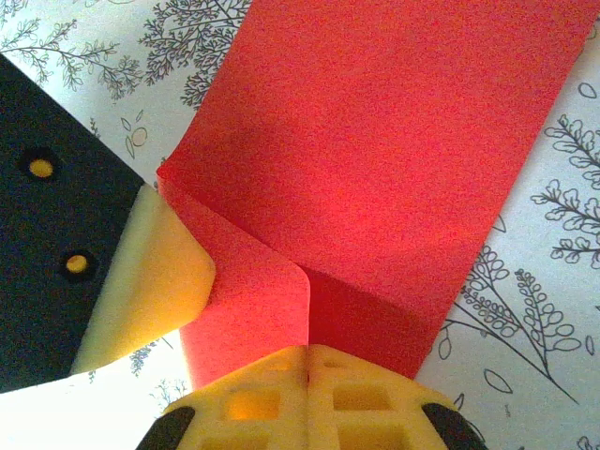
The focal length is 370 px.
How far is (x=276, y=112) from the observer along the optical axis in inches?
4.48

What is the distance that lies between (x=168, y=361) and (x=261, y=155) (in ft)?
0.228

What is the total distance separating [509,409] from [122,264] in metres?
0.086

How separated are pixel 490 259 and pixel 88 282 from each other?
0.085 meters

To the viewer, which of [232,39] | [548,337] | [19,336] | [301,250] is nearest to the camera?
[19,336]

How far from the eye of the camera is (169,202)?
4.75 inches

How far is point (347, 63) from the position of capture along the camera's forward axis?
4.24 inches

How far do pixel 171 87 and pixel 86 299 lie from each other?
0.095m

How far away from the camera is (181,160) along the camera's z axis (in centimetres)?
12.3

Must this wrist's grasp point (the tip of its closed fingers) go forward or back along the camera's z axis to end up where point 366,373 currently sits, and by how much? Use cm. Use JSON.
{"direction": "back", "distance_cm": 1.9}

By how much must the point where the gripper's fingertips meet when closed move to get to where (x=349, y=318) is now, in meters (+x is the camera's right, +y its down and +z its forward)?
(0.011, -0.012, 0.001)

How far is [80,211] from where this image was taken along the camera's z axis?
61 mm

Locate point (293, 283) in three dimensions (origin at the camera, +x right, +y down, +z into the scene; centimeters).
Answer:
(-0.2, 1.6, 10.1)

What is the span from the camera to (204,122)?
12.3 centimetres

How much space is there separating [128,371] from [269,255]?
61 millimetres

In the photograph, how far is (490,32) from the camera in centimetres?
9.5

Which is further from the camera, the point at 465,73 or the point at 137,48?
the point at 137,48

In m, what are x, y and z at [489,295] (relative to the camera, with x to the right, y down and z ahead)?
(0.044, 0.017, 0.085)

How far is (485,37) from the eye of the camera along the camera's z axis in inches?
3.75

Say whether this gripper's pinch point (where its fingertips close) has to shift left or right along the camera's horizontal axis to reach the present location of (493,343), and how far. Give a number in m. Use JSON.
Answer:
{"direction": "right", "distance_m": 0.042}

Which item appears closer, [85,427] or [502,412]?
[502,412]

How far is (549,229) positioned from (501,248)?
11 millimetres

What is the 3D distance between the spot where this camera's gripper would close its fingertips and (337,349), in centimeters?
0.8

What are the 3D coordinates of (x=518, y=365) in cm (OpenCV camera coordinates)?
(4.8, 3.1, 8.0)

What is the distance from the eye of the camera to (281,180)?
0.108 m

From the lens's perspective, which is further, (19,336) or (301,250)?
(301,250)

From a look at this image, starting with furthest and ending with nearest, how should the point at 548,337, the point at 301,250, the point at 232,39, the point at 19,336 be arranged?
the point at 232,39 → the point at 301,250 → the point at 548,337 → the point at 19,336
